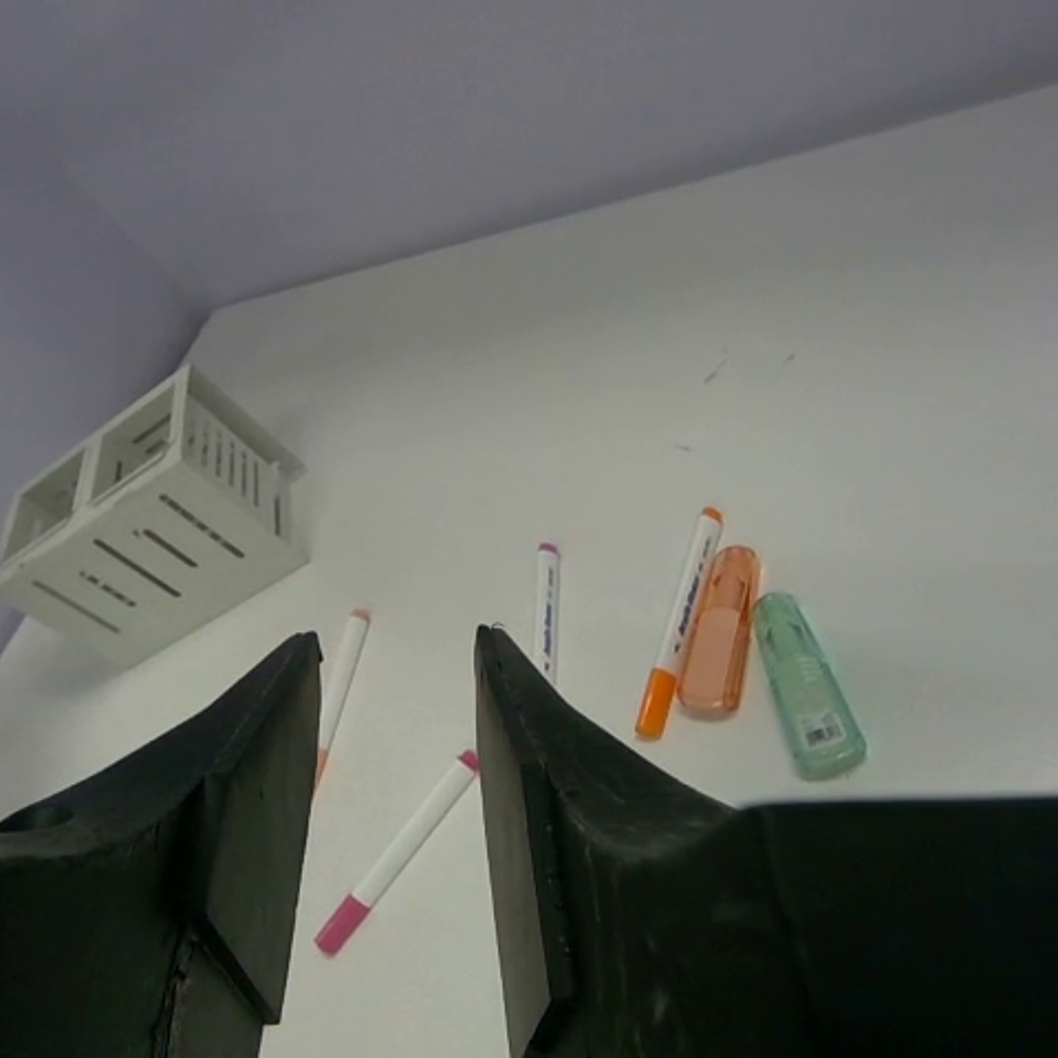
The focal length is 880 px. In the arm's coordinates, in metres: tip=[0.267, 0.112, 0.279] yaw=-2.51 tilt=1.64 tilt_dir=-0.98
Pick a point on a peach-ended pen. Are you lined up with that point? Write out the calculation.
Peach-ended pen: pixel (675, 640)
Going straight down, the gripper lands at: (819, 1020)
Gap right in the image ≈ -0.012 m
Gap up in the image ≈ 0.163 m
Image right, in the arm's axes = (cos(yaw), sin(yaw)) = (cos(-2.51), sin(-2.51)) = (-0.807, -0.590)
Image up, in the arm's axes = (-sin(yaw), cos(yaw)) = (0.590, -0.807)
Move = gap right × image right + gap up × image up = -0.012 × (-0.807, -0.590) + 0.163 × (0.590, -0.807) = (0.106, -0.124) m
Goal = tip + move = (0.267, 0.112) + (0.106, -0.124) = (0.373, -0.012) m
Distance to move = √(0.106² + (-0.124)²) = 0.163 m
Lined up (within 0.02 m)? 0.163 ≥ 0.02, so no
